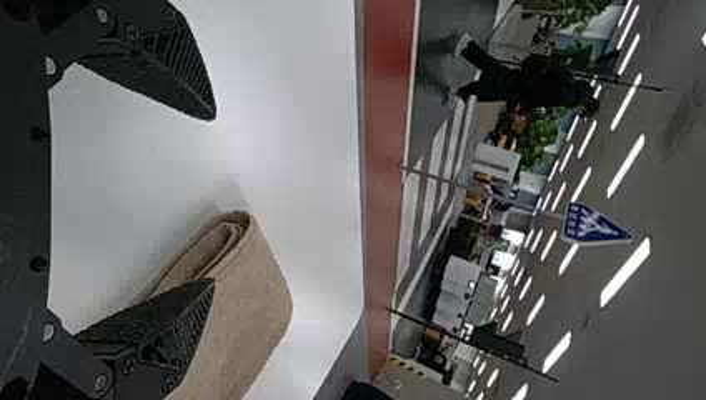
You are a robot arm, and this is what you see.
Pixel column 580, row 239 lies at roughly 2.73 metres from the camera.
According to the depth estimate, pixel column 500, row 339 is 4.55 metres from the camera.
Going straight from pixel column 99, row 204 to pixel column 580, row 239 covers 3.16 metres.
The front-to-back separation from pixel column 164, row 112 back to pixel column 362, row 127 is 2.30 metres.
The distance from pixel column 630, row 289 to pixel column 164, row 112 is 5.60 metres.
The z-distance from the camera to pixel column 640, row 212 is 4.84 metres.
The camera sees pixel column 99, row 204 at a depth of 0.22 metres.
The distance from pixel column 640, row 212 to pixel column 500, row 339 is 2.60 metres.
